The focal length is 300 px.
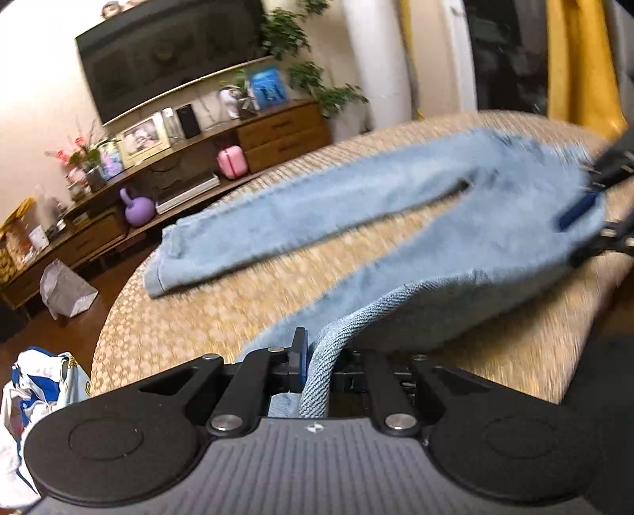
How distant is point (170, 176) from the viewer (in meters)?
1.678

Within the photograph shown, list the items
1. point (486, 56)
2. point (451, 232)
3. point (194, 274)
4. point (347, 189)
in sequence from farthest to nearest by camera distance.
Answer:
point (486, 56)
point (347, 189)
point (194, 274)
point (451, 232)

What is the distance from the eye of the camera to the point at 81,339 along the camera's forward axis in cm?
108.3

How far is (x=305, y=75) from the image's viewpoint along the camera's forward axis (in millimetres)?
1556

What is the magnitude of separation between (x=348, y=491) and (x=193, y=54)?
1953mm

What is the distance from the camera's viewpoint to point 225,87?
1.499 m

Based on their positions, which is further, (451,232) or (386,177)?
(386,177)

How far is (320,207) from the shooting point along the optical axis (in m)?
0.434

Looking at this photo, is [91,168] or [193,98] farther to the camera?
[193,98]

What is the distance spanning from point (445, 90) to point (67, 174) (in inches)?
98.04

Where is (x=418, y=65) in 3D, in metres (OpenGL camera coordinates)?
(0.708, 1.369, -1.623)

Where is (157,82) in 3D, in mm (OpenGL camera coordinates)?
(-931, 1075, -1335)

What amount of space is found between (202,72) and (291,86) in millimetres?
588

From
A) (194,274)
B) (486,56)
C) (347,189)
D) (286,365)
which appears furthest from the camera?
(486,56)

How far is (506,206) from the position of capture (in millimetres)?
319

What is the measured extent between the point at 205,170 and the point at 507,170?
173.2 centimetres

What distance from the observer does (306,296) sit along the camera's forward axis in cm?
30.5

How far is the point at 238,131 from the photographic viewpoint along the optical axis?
1.445 m

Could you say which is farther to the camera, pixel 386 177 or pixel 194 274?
pixel 386 177

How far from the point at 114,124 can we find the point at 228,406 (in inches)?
78.94

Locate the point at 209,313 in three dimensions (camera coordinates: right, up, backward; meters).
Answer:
(-0.119, -0.055, -0.318)

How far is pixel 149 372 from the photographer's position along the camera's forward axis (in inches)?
10.40

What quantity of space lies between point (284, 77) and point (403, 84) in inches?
30.89
